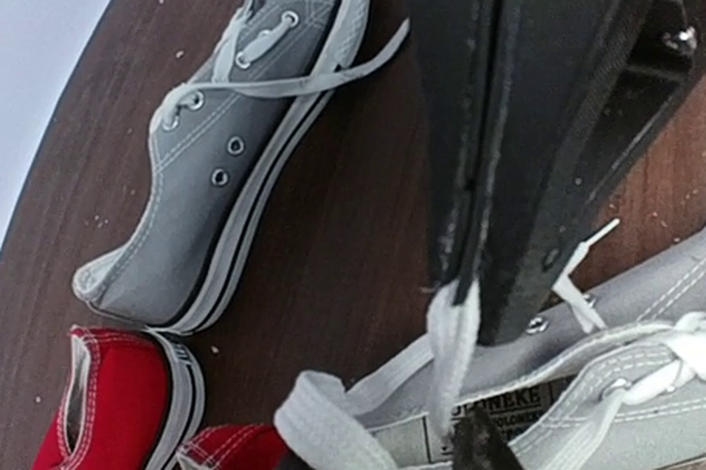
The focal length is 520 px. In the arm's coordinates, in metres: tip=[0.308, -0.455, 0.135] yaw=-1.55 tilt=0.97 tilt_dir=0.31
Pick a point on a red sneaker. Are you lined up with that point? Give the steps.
Red sneaker: pixel (132, 404)
Where the gripper would land if lowered straight down: (398, 429)
Gap right in the picture ~ -0.162 m
Gap up in the picture ~ -0.003 m
Picture right, in the arm's axes = (cos(yaw), sin(yaw)) = (cos(-1.55), sin(-1.55)) = (0.021, -1.000)
Picture up, in the arm's axes = (-sin(yaw), cos(yaw)) = (1.000, 0.021)
Move = gap right * picture right + gap up * picture up = -0.162 * (0.021, -1.000) + (-0.003) * (1.000, 0.021) = (-0.006, 0.162) m
Target = tip + move = (0.308, -0.455) + (-0.006, 0.162) = (0.302, -0.293) m
Length of the move = sqrt((-0.006)**2 + 0.162**2) = 0.162 m
Lined up (within 0.02 m)? 0.162 >= 0.02, so no
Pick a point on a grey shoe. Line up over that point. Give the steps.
Grey shoe: pixel (228, 127)
Where the gripper would land if lowered straight down: (398, 429)
Gap right in the picture ~ -0.114 m
Gap up in the picture ~ 0.130 m
Picture right, in the arm's axes = (cos(yaw), sin(yaw)) = (cos(-1.55), sin(-1.55)) = (0.021, -1.000)
Picture up, in the arm's axes = (-sin(yaw), cos(yaw)) = (1.000, 0.021)
Move = gap right * picture right + gap up * picture up = -0.114 * (0.021, -1.000) + 0.130 * (1.000, 0.021) = (0.128, 0.117) m
Target = tip + move = (0.308, -0.455) + (0.128, 0.117) = (0.436, -0.338) m
Length of the move = sqrt(0.128**2 + 0.117**2) = 0.173 m
Lined up to begin with (within 0.02 m)? 0.173 >= 0.02, so no
